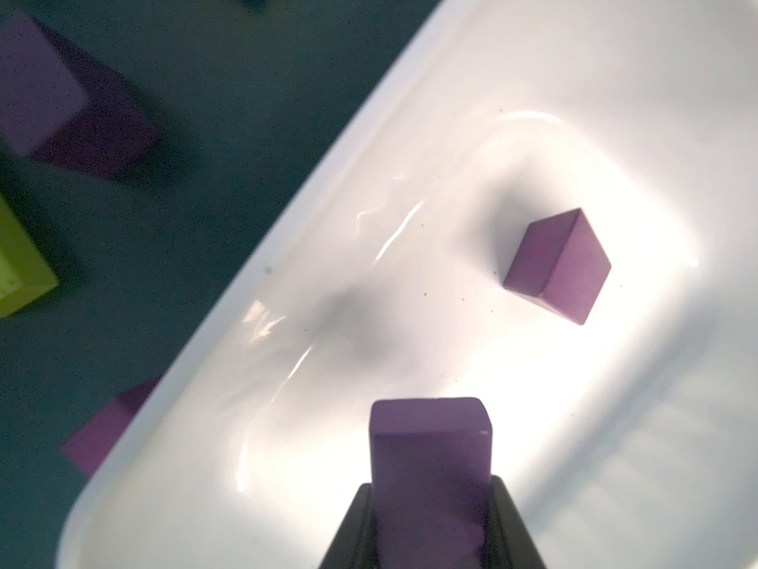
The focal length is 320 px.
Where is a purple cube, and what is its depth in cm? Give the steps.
Position in the image: (429, 436)
Opposite edges: (372, 483), (490, 483)
Span in the image = 490 - 372 = 118 px
Real span ≈ 2.7 cm
Depth = focal length * real span / span in the image = 320 * 2.7 / 118 = 7.3 cm
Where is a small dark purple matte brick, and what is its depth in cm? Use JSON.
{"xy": [562, 264], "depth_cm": 11.8}
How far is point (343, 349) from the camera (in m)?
0.14
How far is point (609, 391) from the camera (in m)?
0.15
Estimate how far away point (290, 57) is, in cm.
12.7
